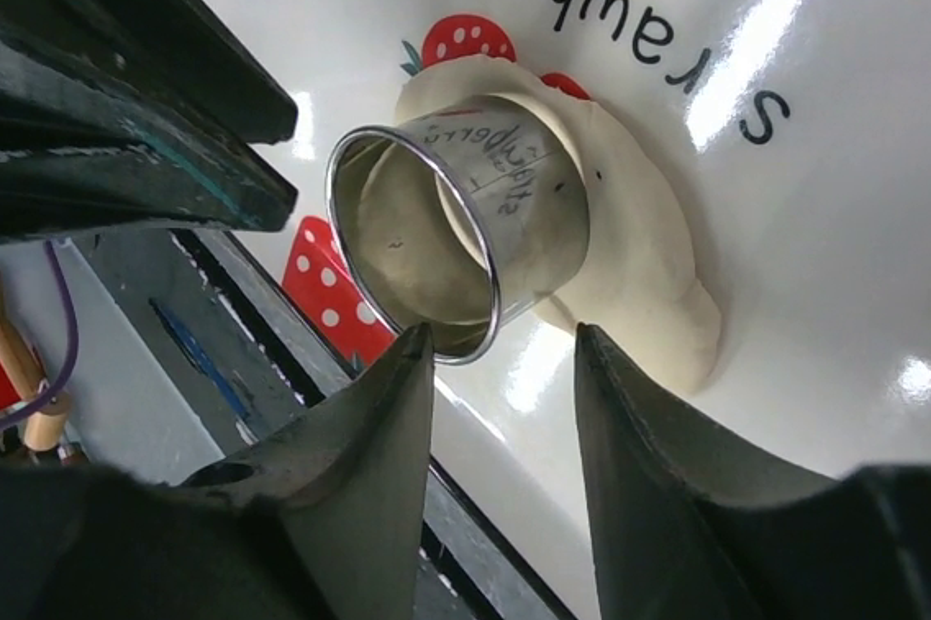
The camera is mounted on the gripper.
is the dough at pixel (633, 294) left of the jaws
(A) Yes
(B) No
(B) No
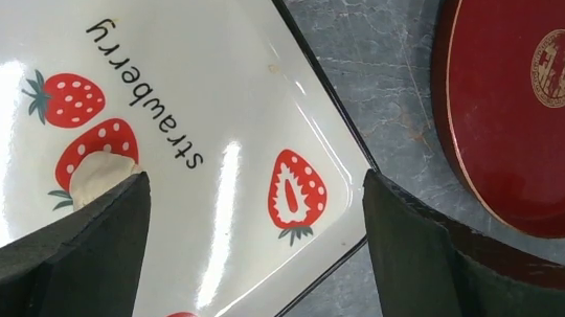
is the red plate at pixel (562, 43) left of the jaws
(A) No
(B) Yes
(A) No
